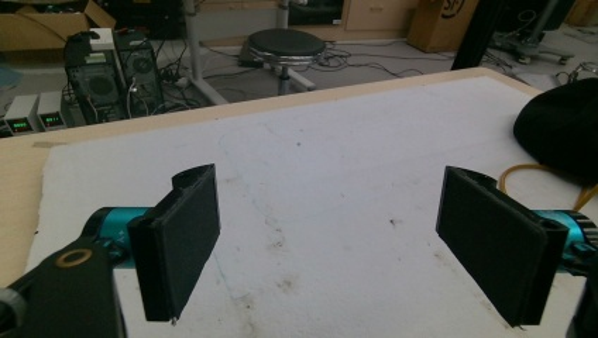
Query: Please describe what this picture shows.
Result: Two black gripper jaws with teal parts reach over a mostly bare, smudged white work surface, with a black cap-like item at the right and a stool, cables, boxes and electronic equipment in the background.
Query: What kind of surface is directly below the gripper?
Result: It is a white, slightly dirty sheet or board lying on a light wooden tabletop.
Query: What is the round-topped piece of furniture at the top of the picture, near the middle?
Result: It is a stool with a round dark seat.
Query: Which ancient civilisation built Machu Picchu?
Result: Machu Picchu was built by the Inca in the fifteenth century.
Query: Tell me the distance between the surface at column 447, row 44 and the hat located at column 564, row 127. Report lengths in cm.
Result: approximately 291.1cm
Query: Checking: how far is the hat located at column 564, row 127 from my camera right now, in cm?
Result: approximately 38.8cm
